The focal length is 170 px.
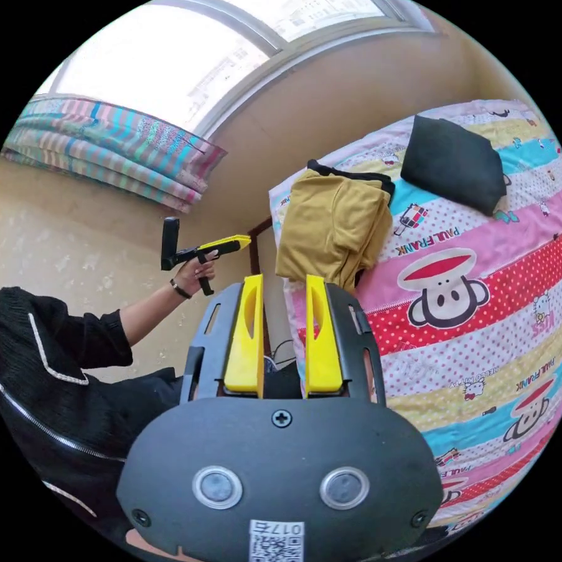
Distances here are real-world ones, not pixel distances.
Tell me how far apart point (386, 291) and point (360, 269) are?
69 millimetres

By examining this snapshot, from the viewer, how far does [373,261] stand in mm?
300

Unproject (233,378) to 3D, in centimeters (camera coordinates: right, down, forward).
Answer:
(-1.9, 3.8, 5.9)

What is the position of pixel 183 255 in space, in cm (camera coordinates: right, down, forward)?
(-22.9, -6.0, 36.7)

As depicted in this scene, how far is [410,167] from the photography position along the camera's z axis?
0.255 m

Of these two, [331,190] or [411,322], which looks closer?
[411,322]

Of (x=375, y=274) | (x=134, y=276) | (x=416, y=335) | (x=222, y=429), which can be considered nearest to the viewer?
(x=222, y=429)

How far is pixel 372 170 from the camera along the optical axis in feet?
1.121

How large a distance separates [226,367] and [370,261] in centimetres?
31.0

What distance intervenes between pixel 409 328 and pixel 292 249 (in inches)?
11.06

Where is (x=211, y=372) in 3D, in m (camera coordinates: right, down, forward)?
(-0.028, 0.036, 0.060)

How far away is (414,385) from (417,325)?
109 millimetres

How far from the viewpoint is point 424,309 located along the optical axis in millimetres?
241

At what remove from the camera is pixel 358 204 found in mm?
282

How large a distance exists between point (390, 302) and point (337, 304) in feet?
0.862

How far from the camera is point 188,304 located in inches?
34.56

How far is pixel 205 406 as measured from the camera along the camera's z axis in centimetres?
4.4

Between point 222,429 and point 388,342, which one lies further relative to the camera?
point 388,342

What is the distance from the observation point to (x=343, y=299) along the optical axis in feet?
0.304

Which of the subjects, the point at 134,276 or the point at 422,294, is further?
the point at 134,276

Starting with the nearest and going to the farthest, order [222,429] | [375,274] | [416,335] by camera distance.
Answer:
1. [222,429]
2. [416,335]
3. [375,274]

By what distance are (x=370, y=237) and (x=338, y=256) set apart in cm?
7.1

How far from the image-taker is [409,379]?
0.740 ft
